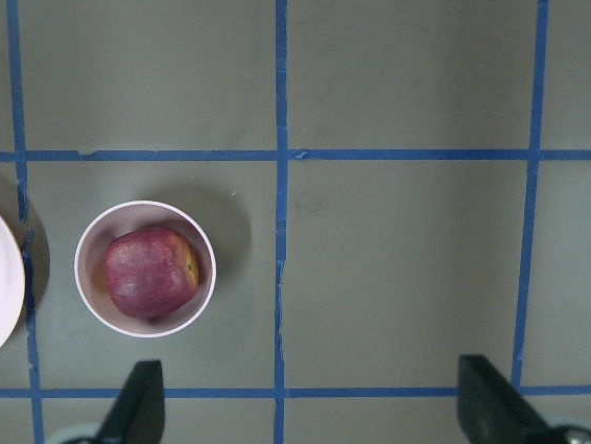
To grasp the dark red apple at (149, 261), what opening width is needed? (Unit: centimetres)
About 7.6 cm
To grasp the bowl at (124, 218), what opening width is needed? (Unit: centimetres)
About 11.8 cm
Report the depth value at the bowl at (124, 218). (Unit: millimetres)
About 430 mm
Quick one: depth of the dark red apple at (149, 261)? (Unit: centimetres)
About 40.0 cm
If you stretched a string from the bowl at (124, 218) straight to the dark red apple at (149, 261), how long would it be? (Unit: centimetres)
About 5.5 cm
